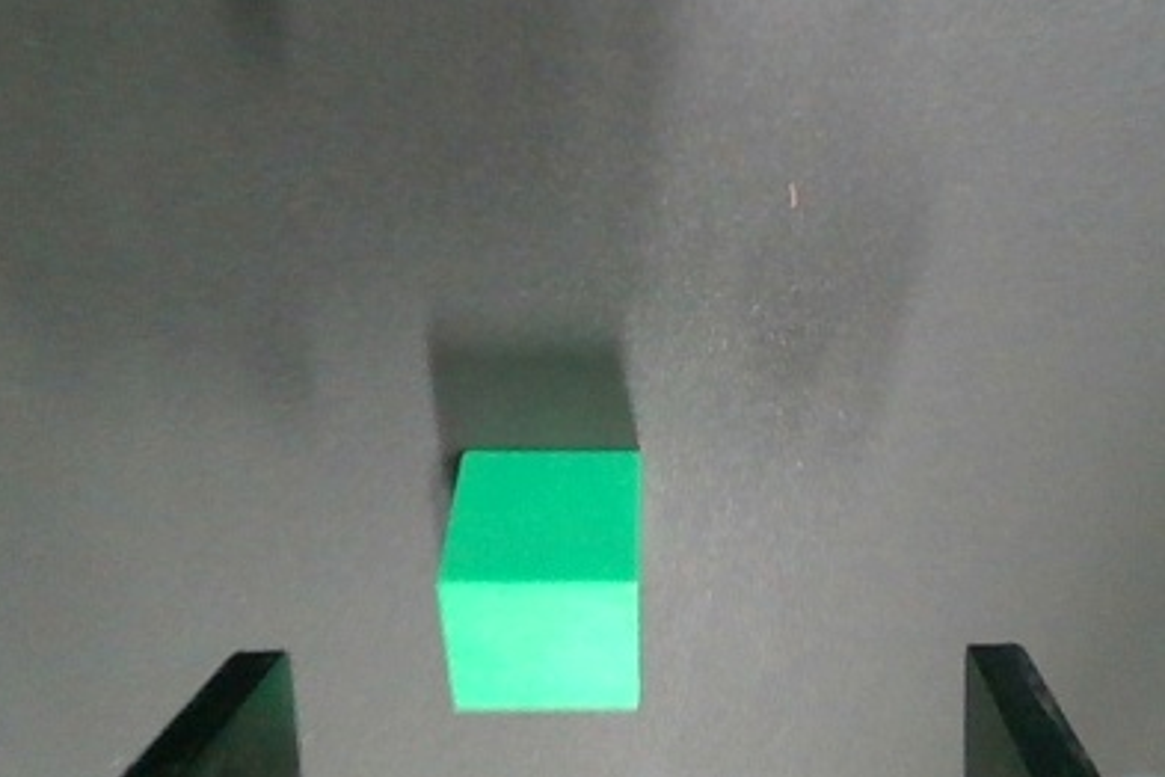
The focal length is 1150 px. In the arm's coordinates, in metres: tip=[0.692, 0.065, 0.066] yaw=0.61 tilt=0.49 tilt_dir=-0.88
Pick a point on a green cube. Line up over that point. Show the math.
Green cube: pixel (540, 624)
Where the gripper would land: (634, 424)
Gap right in the image ~ -0.017 m
Gap up in the image ~ -0.014 m
Image right, in the arm's axes = (cos(yaw), sin(yaw)) = (cos(0.61), sin(0.61)) = (0.820, 0.573)
Image up, in the arm's axes = (-sin(yaw), cos(yaw)) = (-0.573, 0.820)
Move = gap right * image right + gap up * image up = -0.017 * (0.820, 0.573) + (-0.014) * (-0.573, 0.820) = (-0.006, -0.021) m
Target = tip + move = (0.692, 0.065) + (-0.006, -0.021) = (0.686, 0.044) m
Length of the move = sqrt((-0.006)**2 + (-0.021)**2) = 0.022 m
Already lined up (within 0.02 m)? 0.022 >= 0.02, so no
